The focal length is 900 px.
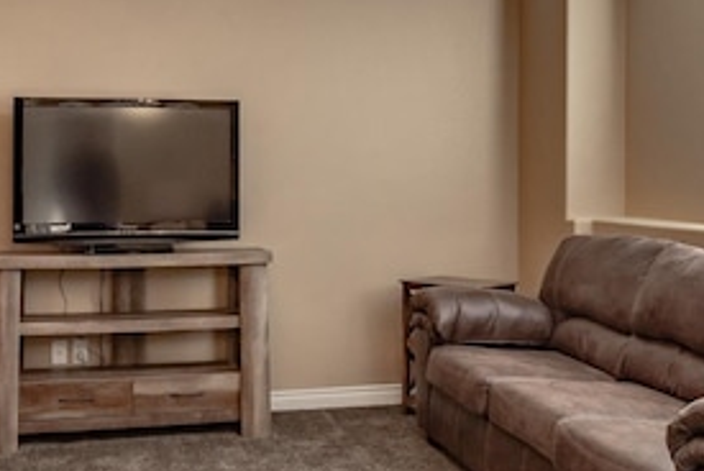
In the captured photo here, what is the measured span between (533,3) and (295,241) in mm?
1915

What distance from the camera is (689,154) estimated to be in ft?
14.6

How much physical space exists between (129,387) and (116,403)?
9 cm

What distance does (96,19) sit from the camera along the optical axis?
4.59m

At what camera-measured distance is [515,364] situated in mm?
3898

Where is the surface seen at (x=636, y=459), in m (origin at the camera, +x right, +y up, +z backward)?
(0.81, -0.64, -2.70)

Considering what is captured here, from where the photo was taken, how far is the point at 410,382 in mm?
4859

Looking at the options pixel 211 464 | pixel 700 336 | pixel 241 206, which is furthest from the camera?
pixel 241 206

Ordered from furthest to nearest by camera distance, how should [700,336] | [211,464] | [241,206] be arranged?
1. [241,206]
2. [211,464]
3. [700,336]

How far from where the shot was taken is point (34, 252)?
4.47 meters

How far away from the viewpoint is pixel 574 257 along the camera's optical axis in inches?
170

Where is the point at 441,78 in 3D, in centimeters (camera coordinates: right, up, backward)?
(51, 91, -516)

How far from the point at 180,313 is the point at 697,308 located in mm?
2415

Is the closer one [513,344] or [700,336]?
[700,336]

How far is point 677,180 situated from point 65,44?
125 inches

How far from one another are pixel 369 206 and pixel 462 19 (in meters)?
1.20

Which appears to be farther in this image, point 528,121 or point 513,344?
point 528,121

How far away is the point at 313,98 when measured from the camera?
4946 millimetres

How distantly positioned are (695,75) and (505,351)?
1628mm

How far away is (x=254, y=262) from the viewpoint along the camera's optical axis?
14.4 ft

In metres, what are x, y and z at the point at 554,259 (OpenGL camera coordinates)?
(0.98, -0.11, -4.48)

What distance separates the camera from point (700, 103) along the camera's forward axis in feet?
14.3

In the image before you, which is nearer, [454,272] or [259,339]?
[259,339]
